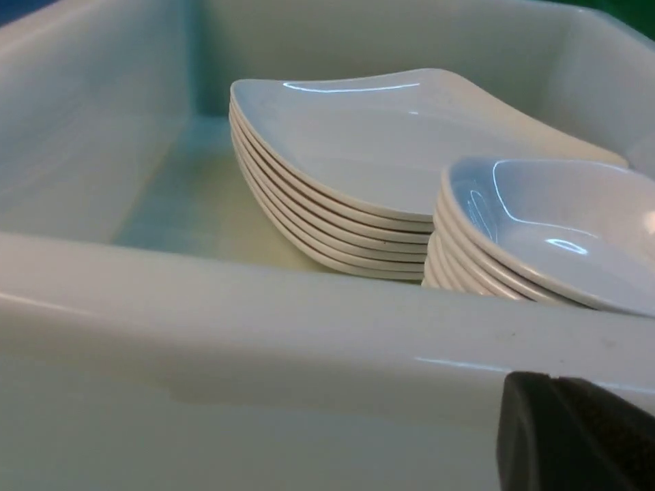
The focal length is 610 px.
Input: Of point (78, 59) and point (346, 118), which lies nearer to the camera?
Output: point (78, 59)
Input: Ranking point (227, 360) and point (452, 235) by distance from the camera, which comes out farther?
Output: point (452, 235)
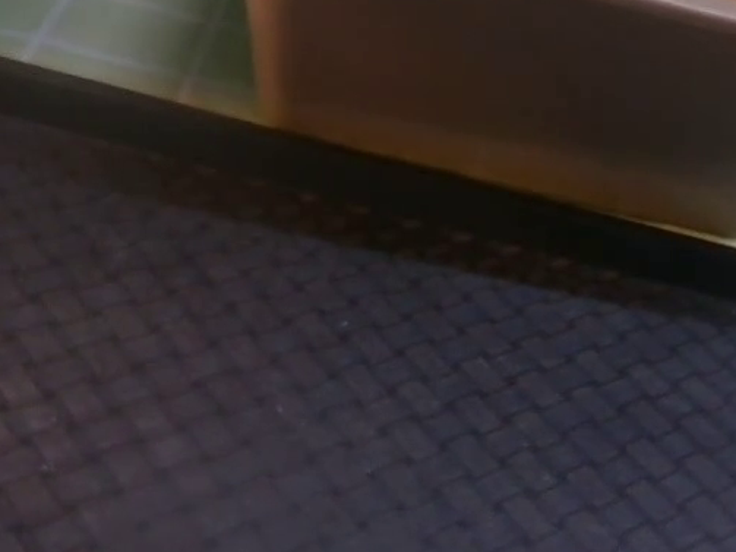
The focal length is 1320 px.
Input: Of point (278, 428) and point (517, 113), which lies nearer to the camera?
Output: point (278, 428)
